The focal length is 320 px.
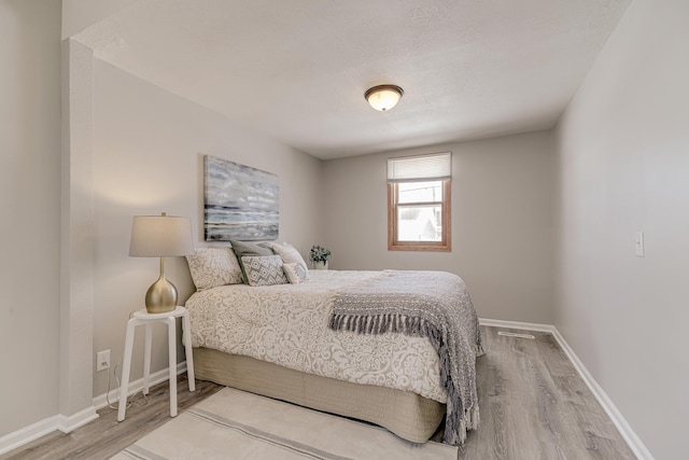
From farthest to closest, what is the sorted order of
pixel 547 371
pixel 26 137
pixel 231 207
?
pixel 231 207 → pixel 547 371 → pixel 26 137

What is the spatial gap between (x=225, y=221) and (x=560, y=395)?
3.10 meters

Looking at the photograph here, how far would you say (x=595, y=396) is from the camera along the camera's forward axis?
216 centimetres

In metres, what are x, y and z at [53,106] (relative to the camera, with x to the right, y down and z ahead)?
(-1.77, -0.75, 1.92)

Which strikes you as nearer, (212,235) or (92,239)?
(92,239)

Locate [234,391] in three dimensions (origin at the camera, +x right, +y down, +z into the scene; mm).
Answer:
(-809, 1183, 2316)

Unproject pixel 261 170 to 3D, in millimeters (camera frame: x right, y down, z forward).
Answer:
(-960, -681, 3637)

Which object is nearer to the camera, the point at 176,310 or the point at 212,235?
the point at 176,310

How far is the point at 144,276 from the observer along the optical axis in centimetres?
244

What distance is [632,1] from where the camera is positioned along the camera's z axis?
5.49 feet

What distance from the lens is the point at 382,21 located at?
1.81 metres

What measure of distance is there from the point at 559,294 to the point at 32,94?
464cm

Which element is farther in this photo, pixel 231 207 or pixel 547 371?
pixel 231 207

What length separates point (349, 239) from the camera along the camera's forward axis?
4844mm

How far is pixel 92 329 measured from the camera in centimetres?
203

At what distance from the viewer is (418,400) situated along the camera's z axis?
1.70m

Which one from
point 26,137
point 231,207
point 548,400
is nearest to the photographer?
point 26,137

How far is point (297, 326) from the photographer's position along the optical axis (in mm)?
2094

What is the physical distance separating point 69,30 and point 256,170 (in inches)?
73.0

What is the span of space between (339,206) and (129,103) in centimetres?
302

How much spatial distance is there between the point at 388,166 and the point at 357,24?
2.81 m

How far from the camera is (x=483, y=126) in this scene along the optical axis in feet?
11.8

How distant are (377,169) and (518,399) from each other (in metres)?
3.29
